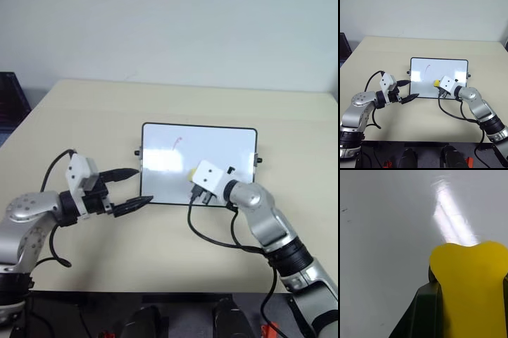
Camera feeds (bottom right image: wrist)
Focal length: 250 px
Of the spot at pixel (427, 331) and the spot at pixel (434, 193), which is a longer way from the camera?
the spot at pixel (434, 193)
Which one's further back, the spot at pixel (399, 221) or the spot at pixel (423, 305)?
the spot at pixel (399, 221)
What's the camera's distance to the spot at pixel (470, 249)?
10cm
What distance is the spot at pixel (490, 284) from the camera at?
9cm
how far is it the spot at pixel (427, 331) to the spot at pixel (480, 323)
3cm
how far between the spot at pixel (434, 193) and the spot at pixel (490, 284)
9cm
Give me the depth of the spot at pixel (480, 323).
9cm
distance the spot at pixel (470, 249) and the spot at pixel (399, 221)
7cm
